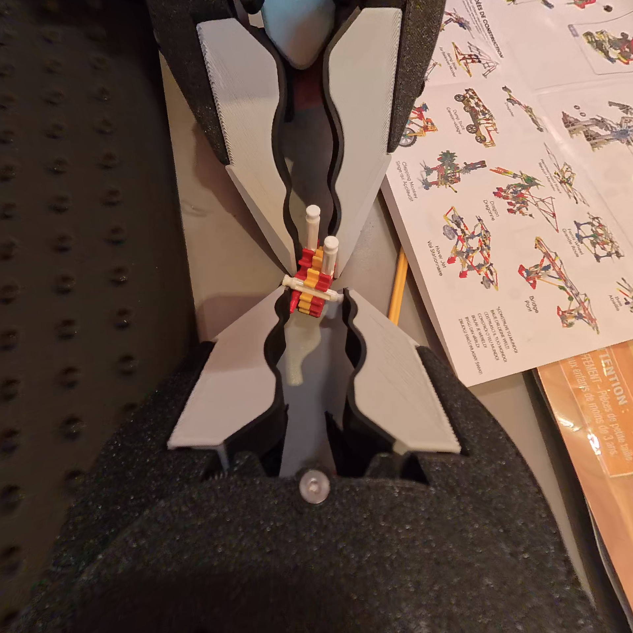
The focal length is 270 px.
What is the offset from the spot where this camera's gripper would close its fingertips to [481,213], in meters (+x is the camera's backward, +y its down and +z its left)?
(-0.005, -0.046, -0.097)

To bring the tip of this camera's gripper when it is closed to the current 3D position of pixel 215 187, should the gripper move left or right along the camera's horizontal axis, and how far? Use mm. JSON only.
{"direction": "left", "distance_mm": 63}

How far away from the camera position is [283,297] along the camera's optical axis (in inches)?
4.87

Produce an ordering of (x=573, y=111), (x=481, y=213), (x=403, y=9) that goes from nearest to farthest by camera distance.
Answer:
1. (x=403, y=9)
2. (x=481, y=213)
3. (x=573, y=111)

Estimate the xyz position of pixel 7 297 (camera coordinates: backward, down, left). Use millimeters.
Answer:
(-120, -9, 140)

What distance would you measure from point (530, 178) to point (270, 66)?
16.7cm

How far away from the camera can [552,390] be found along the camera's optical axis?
14.3 centimetres

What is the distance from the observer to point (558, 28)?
21.9 cm

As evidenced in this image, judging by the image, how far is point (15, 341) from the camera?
0.117 metres

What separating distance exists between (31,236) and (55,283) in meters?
0.027

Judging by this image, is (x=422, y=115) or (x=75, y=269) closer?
(x=75, y=269)

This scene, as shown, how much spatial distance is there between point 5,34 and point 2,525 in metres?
0.248

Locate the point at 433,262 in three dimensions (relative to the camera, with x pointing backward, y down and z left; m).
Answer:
(-0.150, -0.030, -0.066)

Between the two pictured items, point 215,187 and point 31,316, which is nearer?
point 31,316

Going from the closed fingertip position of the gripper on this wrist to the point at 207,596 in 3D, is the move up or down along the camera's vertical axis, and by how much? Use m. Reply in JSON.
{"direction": "down", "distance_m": 0.056}

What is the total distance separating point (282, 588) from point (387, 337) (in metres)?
0.073

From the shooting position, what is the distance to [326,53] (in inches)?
3.61

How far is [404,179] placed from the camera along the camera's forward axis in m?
0.160

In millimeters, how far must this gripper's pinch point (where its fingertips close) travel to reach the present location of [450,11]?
244

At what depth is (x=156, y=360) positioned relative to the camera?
0.122 m

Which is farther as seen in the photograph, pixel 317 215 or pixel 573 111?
pixel 573 111

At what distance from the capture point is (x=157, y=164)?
5.87 inches

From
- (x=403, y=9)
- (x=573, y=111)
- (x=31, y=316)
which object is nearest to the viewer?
(x=403, y=9)

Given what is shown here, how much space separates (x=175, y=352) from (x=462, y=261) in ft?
0.523

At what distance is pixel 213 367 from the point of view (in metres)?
0.083

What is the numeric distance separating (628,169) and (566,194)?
63 mm

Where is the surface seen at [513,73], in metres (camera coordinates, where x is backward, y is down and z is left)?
(-0.203, -0.186, -0.151)
